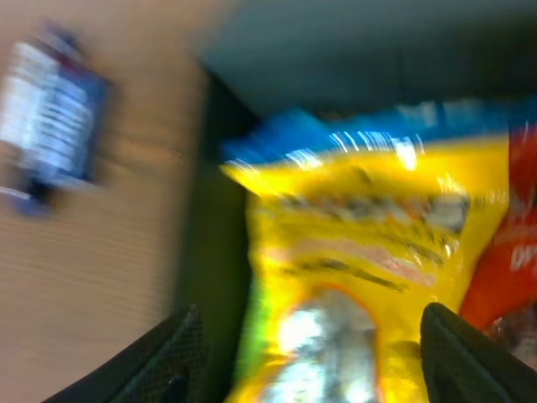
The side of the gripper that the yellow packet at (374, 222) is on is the right.
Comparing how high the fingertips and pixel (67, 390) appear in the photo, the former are higher.
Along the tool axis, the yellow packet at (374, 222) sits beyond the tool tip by 6.0 centimeters.
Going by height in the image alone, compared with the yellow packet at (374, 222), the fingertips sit lower.
